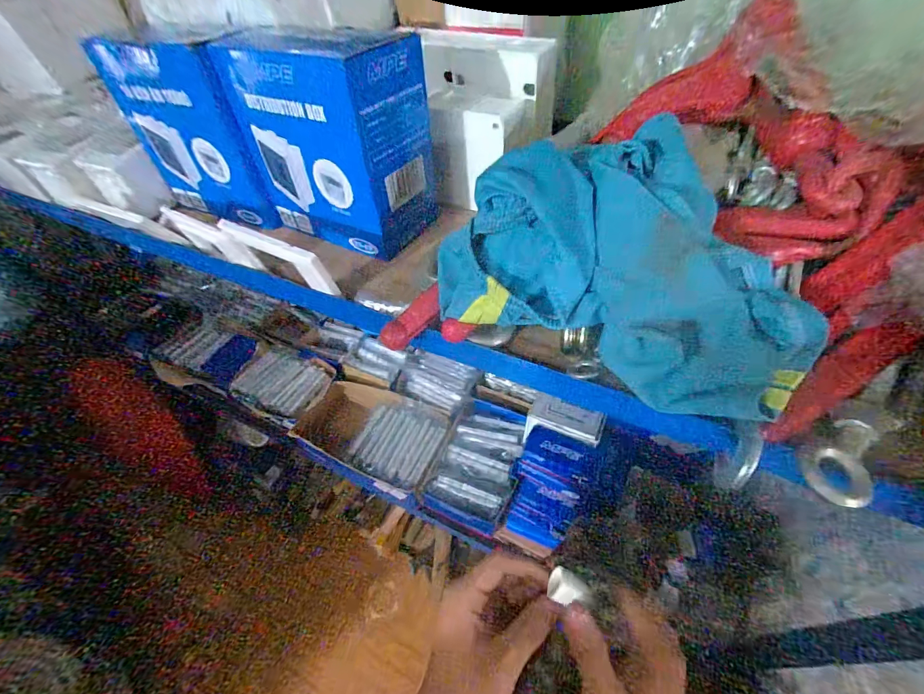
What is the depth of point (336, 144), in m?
0.319
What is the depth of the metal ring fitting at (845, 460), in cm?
21.0
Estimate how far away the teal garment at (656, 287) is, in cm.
26.6
